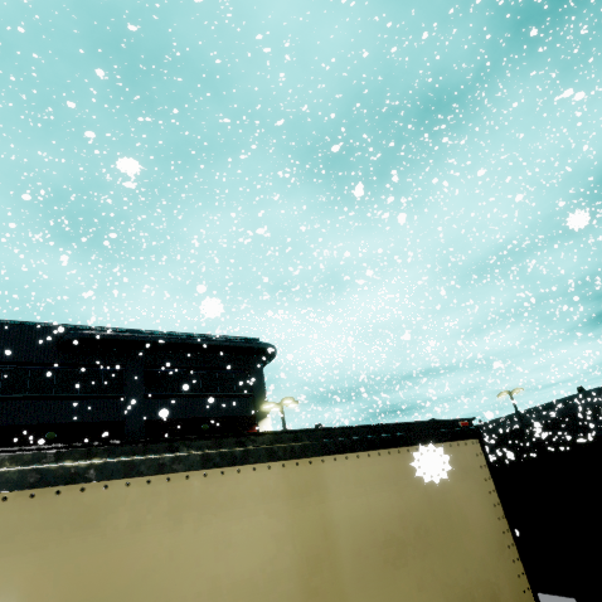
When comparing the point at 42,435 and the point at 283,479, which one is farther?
the point at 42,435

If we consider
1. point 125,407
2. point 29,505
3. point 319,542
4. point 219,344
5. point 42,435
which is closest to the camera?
point 29,505

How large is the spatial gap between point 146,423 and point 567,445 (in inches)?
1795

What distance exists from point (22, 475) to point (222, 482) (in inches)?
45.1

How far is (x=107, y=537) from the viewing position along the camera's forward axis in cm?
220

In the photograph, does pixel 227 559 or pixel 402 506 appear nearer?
pixel 227 559

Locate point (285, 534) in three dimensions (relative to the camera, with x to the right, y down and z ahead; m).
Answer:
(-0.11, 1.62, 2.70)

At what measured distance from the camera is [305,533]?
9.10 feet

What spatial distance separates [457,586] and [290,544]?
161cm

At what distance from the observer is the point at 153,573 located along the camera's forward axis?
2215mm

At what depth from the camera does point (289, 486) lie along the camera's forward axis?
9.46 feet

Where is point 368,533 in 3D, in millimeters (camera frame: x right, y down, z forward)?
(520, 1802, 3022)

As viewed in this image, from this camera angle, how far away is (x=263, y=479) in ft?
9.24

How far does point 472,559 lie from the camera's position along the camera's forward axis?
3406 millimetres

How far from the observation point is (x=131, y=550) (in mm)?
2220

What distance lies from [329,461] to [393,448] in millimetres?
726

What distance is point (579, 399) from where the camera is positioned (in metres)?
53.5

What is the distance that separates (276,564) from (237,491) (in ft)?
1.73

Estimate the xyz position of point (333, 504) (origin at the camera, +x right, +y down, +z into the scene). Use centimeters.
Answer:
(24, 156, 299)

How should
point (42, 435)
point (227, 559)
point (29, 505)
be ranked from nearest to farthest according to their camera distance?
point (29, 505)
point (227, 559)
point (42, 435)

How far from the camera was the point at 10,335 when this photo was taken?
2131cm

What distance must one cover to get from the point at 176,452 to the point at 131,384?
2257 centimetres

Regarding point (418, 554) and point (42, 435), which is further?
point (42, 435)
